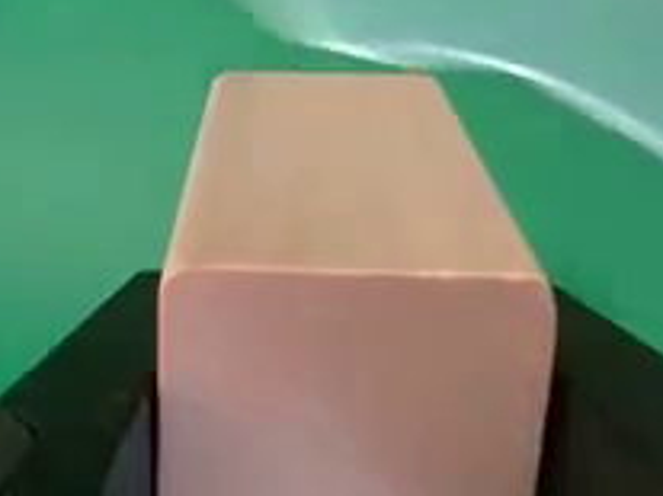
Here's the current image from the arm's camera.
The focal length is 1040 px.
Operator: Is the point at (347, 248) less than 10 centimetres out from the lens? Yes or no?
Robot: yes
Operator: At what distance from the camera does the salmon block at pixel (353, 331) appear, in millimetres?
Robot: About 79 millimetres.
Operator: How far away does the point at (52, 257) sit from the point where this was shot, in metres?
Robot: Somewhere near 0.336 metres.
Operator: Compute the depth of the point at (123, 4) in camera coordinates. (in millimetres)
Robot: Somewhere near 272 millimetres.
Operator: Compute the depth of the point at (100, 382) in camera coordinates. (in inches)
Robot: Approximately 3.0 inches.
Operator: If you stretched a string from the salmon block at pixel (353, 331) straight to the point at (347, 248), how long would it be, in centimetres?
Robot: I'd say 0.7 centimetres.
